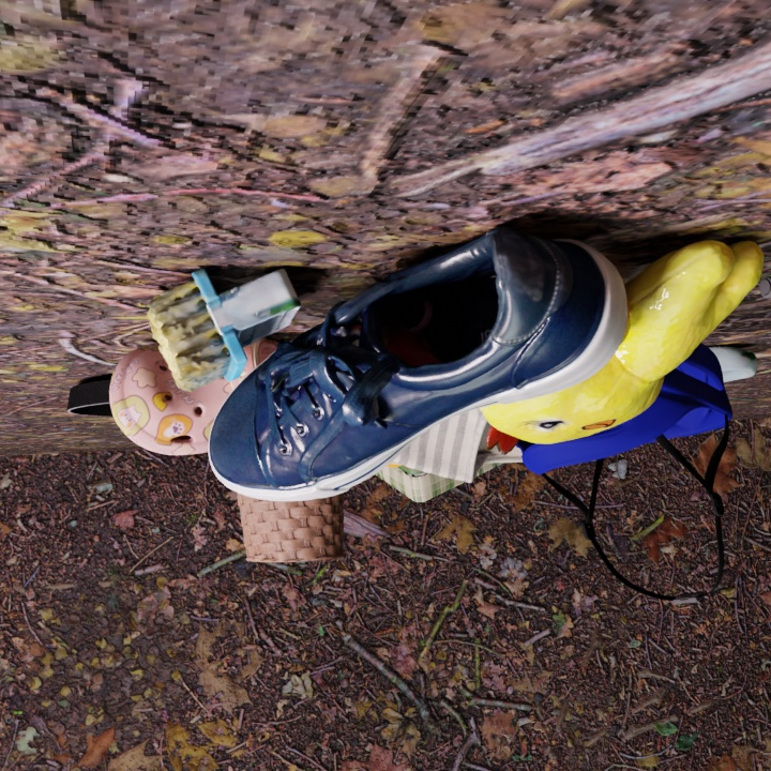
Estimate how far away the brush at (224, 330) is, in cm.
58.6
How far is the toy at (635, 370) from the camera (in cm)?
58.6
